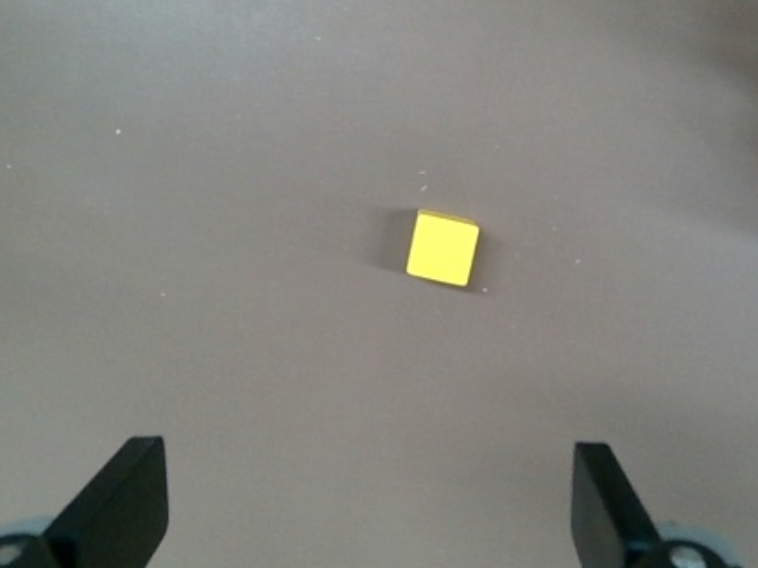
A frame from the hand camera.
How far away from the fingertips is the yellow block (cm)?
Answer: 40.4 centimeters, roughly.
